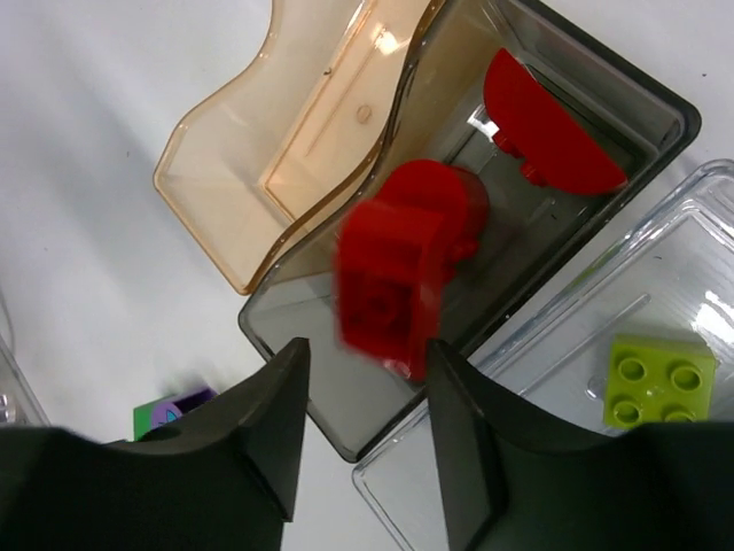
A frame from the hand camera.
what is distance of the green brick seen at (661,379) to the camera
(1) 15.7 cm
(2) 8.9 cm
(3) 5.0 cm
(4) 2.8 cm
1

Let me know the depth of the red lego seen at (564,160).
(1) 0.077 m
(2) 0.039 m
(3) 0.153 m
3

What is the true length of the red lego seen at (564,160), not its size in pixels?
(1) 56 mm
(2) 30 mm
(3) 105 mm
1

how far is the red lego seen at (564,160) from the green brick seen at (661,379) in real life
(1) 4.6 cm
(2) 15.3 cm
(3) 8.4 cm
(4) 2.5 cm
3

